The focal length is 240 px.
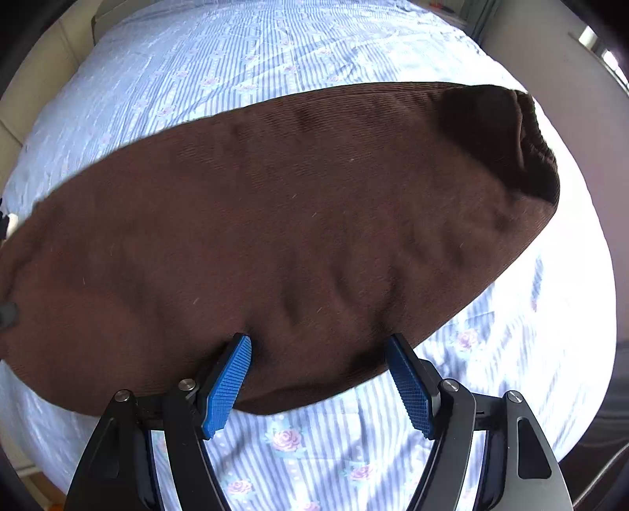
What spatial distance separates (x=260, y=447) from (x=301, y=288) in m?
0.127

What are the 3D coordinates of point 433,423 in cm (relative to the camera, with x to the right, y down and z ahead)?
(3.8, 5.1, 6.2)

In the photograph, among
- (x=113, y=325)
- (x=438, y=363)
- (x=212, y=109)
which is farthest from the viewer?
(x=212, y=109)

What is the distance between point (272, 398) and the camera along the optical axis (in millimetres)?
143

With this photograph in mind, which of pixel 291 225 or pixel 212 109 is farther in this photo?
pixel 212 109

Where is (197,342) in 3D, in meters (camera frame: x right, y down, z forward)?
(-0.075, 0.045, 0.132)

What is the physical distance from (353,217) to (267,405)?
0.137m

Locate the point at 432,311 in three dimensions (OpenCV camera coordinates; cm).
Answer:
(7.4, 2.7, 14.3)

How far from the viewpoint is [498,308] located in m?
0.172

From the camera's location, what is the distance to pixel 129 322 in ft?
0.417

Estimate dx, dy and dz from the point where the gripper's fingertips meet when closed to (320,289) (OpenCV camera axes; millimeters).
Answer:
(1, -25, 14)

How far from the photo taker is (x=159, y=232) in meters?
0.141

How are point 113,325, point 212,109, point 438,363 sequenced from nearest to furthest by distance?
point 113,325, point 438,363, point 212,109

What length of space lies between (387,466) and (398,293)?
0.147 m

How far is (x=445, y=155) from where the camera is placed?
6.41 inches

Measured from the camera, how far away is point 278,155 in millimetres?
157

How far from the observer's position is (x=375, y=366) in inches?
5.48

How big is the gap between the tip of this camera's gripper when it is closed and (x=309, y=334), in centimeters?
1.2

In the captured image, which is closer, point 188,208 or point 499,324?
point 188,208

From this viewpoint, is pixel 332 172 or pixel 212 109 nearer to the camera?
pixel 332 172

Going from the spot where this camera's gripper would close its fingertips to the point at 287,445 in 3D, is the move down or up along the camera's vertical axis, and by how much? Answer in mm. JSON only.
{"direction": "down", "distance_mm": 94}

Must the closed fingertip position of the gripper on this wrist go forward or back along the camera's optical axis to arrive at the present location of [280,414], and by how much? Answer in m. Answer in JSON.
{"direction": "forward", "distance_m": 0.022}

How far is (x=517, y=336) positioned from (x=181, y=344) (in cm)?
27.9

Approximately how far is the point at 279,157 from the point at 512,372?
27.6 cm

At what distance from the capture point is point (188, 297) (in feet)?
0.444

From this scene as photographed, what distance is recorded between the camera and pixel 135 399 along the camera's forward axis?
0.062 metres

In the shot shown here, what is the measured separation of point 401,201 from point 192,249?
0.143 m
